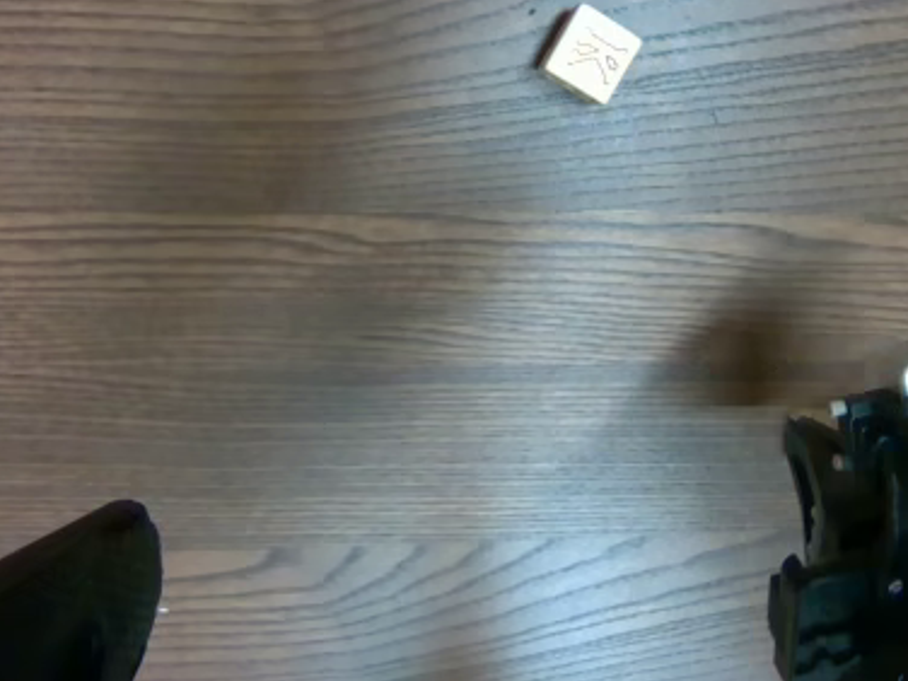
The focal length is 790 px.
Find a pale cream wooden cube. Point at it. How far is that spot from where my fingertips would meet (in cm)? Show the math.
Where the fingertips would meet: pixel (550, 547), depth ≈ 9.5 cm
Pale cream wooden cube: pixel (595, 47), depth ≈ 31.5 cm
Forward = object depth − fingertip depth = 31.5 − 9.5 = 22.0 cm
Right of the fingertips ≈ 1.6 cm
Down from the fingertips ≈ -12.3 cm
Distance = √(forward² + right² + down²) = √(22.0² + 1.6² + (-12.3)²) = 25.3 cm
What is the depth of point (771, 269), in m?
0.375
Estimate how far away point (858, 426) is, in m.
0.257
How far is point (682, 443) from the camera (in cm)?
38.8
